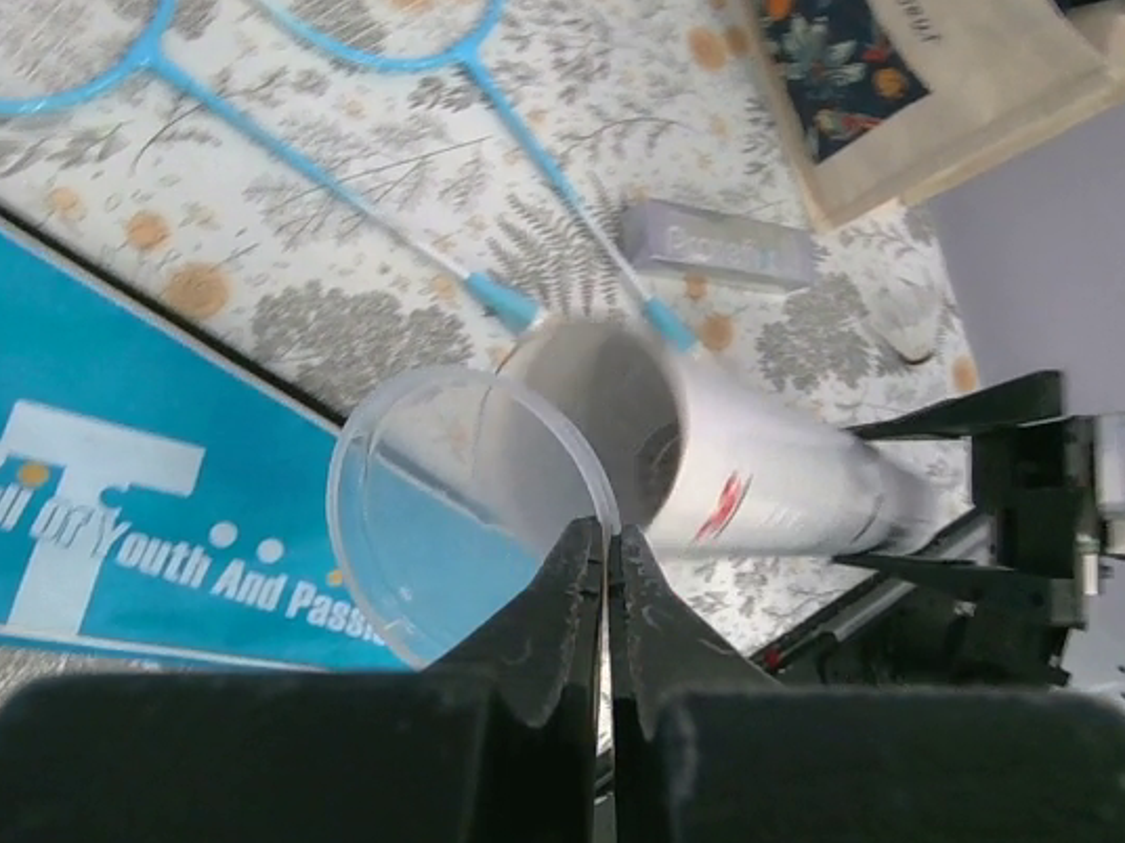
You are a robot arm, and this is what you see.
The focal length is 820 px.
[request] From this photo, how wide is the small grey box near <668, 235>? (in inches)
[reply] 1.8 in
[request] Check which of the blue cover near <133, 487> and the small grey box near <668, 235> is farther from the camera.
[reply] the small grey box
[request] For the log: distance between the blue cover near <133, 487> and the small grey box near <668, 235>? (in inches)
[reply] 14.5 in
